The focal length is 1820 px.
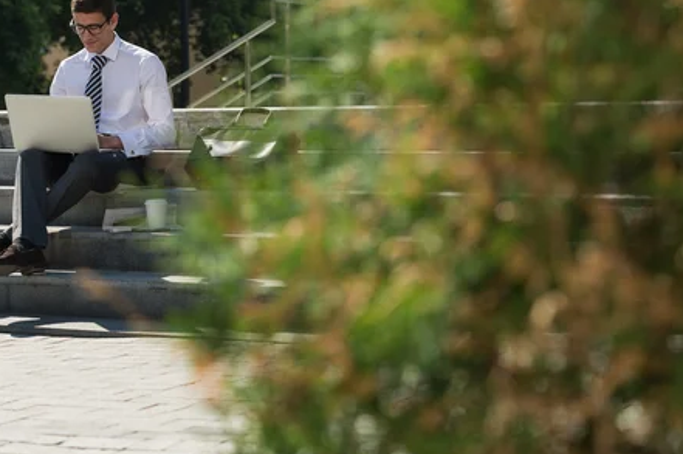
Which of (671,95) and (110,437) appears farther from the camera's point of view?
(110,437)

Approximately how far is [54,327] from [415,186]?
803 centimetres

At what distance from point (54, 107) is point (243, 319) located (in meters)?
8.34

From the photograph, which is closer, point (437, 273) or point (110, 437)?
point (437, 273)

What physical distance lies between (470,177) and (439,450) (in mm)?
368

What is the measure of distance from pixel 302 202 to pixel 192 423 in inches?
179

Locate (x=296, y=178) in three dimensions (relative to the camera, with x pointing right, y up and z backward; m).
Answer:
(-0.06, 0.07, -2.52)

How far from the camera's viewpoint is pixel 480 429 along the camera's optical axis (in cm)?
239

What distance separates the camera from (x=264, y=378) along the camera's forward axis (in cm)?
254

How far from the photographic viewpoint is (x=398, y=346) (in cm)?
227

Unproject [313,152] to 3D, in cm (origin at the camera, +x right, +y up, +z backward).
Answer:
(-4, 11, -257)

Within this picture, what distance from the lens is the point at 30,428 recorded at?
692cm

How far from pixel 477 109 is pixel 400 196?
168 mm

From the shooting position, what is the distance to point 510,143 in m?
2.29

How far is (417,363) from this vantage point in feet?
7.45

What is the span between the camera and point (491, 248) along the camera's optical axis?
2300 mm

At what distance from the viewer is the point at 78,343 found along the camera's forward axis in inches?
384

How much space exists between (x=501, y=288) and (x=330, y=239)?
233mm

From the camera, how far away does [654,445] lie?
2444mm

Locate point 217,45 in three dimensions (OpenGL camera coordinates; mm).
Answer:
(-3674, 5374, -53710)
